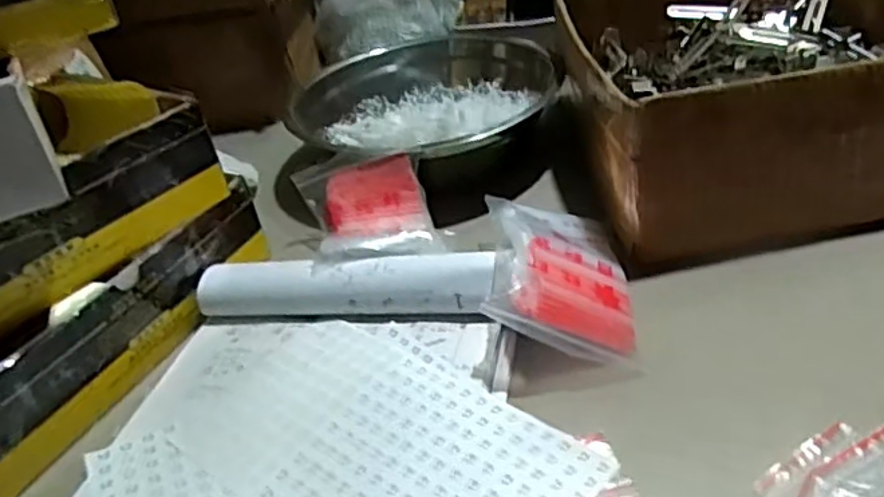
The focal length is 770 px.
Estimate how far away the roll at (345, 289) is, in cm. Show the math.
Edges: (195, 295), (492, 282)
Real size ≈ 20.1 cm
Apparent size = √((492 − 195)² + (295 − 282)²) = 297 px
Distance from the camera = focal length × real size / apparent size = 770 × 20.1 / 297 = 52.1 cm
